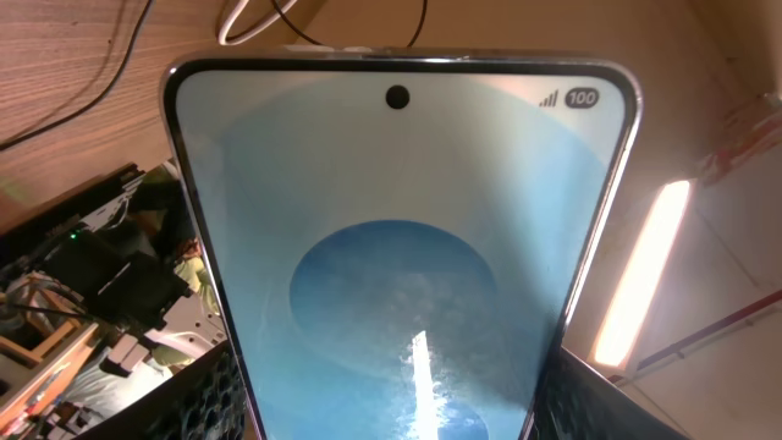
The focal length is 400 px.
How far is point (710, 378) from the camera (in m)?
2.362
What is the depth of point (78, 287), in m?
0.440
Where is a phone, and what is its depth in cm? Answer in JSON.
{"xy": [400, 176], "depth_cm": 6.4}
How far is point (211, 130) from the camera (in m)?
0.062
